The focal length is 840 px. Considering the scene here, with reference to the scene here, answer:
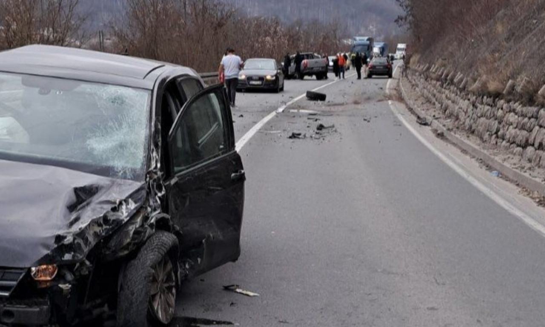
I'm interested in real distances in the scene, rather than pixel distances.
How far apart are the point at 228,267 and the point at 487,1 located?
24368mm

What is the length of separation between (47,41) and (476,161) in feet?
45.2

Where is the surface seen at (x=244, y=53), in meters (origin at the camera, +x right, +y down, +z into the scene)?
(-2.00, -7.87, 59.94)

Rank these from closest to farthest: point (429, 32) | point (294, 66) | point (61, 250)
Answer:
point (61, 250) < point (429, 32) < point (294, 66)

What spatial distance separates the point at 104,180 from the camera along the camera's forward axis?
191 inches

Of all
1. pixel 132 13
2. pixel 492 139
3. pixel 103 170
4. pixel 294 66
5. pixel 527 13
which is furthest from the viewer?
pixel 294 66

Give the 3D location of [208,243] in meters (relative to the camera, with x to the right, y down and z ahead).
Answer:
(-0.45, 0.56, 5.89)

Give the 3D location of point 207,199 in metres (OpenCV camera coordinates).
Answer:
(-0.46, 0.26, 5.90)

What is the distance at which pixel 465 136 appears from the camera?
19.3 metres

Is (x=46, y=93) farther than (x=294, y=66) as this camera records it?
No

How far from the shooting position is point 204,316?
5719 mm

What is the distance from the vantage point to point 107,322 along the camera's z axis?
4656 mm

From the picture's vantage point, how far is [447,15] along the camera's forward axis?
125ft

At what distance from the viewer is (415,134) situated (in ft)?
67.3

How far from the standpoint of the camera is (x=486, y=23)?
92.4ft

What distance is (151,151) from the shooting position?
5230 mm

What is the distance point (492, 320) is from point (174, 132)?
8.58ft

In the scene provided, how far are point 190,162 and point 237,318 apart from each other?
1.13m

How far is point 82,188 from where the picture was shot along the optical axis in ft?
15.1

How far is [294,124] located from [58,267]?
59.7 ft

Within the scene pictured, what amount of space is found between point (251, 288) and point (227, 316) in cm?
81

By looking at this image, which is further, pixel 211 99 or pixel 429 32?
pixel 429 32

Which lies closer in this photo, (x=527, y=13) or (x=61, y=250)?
(x=61, y=250)
